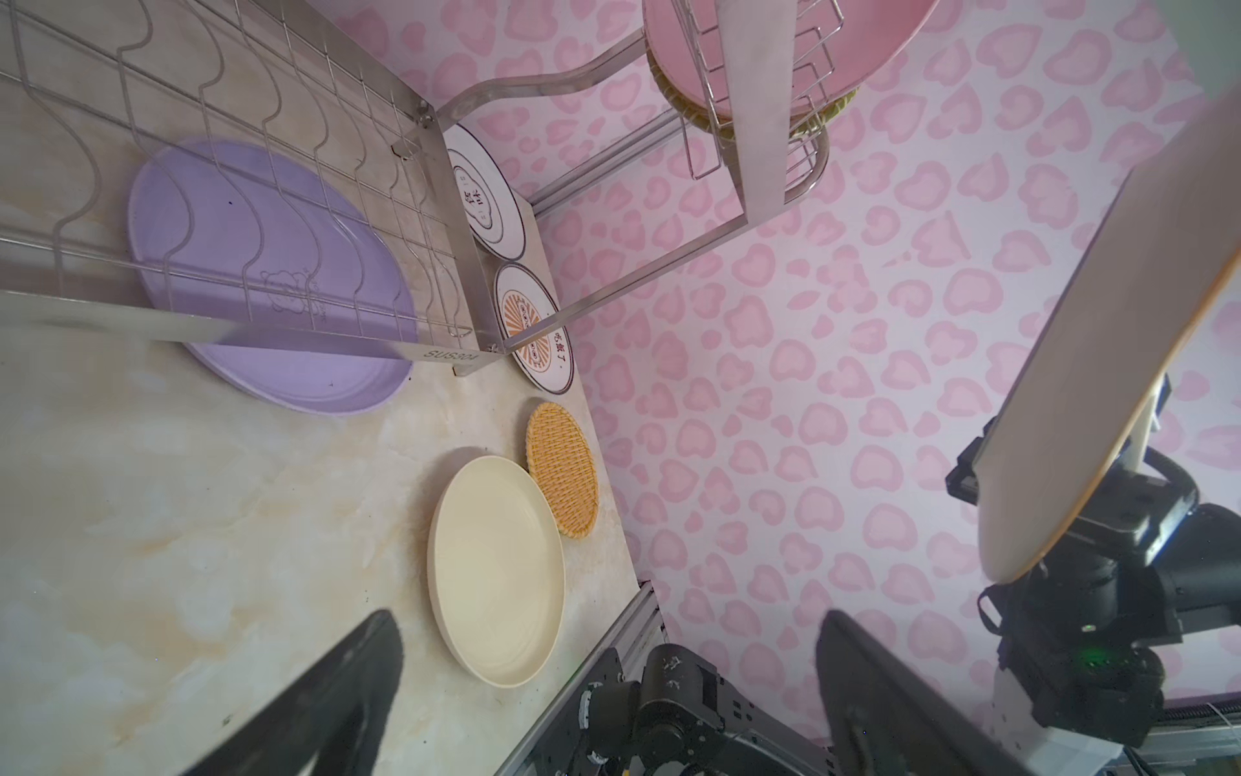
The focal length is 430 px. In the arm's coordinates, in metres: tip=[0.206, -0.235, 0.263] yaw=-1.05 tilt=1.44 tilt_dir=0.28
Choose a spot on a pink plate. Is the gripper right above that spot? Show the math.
Pink plate: at (872, 50)
Going straight down, the gripper lands at: (43, 764)
Error right in the picture ≈ 0.027 m
Error up in the picture ≈ 0.302 m
Picture right, in the arm's axes = (cos(yaw), sin(yaw)) = (cos(-1.05), sin(-1.05)) = (0.498, -0.867)
Picture up, in the arm's axes = (-sin(yaw), cos(yaw)) = (0.867, 0.498)
Move = error right × picture right + error up × picture up = 0.027 × (0.498, -0.867) + 0.302 × (0.867, 0.498) = (0.275, 0.127) m
Target = tip + move = (0.206, -0.235) + (0.275, 0.127) = (0.481, -0.108) m
Distance to move = √(0.275² + 0.127²) = 0.303 m
Lined up (within 0.02 m)? 0.303 ≥ 0.02, so no
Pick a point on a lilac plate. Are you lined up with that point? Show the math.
Lilac plate: at (325, 383)
Going straight down, the gripper lands at: (43, 764)
Error right in the picture ≈ 0.007 m
Error up in the picture ≈ 0.215 m
Picture right, in the arm's axes = (cos(yaw), sin(yaw)) = (cos(-1.05), sin(-1.05)) = (0.498, -0.867)
Picture up, in the arm's axes = (-sin(yaw), cos(yaw)) = (0.867, 0.498)
Move = error right × picture right + error up × picture up = 0.007 × (0.498, -0.867) + 0.215 × (0.867, 0.498) = (0.190, 0.101) m
Target = tip + move = (0.206, -0.235) + (0.190, 0.101) = (0.396, -0.134) m
Distance to move = √(0.190² + 0.101²) = 0.215 m
Lined up (within 0.02 m)? 0.215 ≥ 0.02, so no
